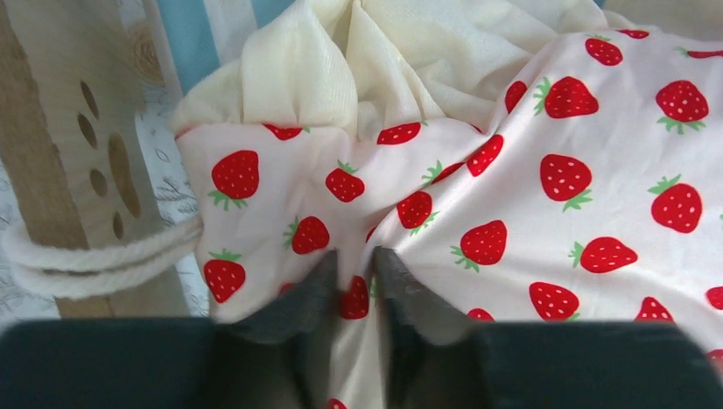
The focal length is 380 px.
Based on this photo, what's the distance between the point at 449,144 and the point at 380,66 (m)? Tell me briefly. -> That's roughly 0.05 metres.
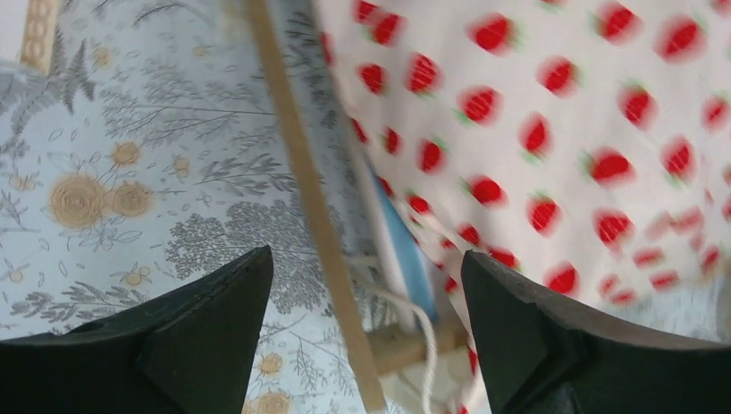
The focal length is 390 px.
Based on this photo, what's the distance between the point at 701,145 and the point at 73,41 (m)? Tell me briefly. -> That's roughly 0.44 metres.
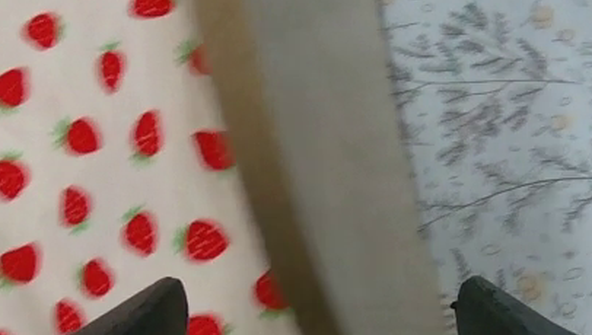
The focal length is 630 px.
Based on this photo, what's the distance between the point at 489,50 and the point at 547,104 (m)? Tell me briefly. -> That's roughly 0.05 metres.
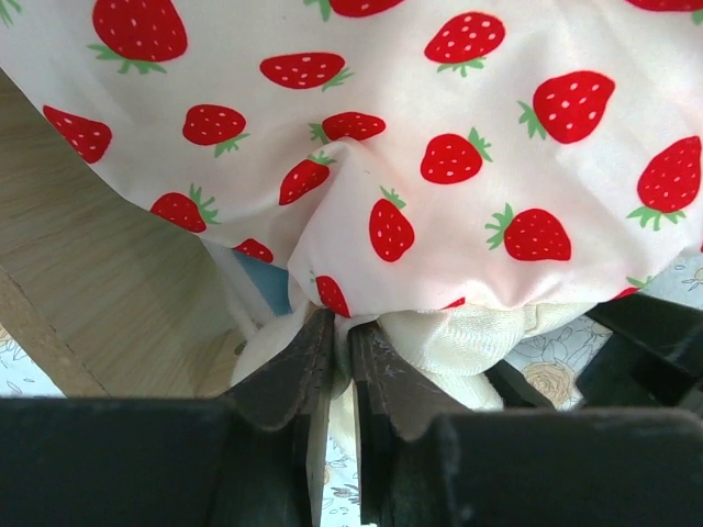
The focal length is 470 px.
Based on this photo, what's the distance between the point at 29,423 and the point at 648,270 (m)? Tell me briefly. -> That's roughly 0.14 metres.
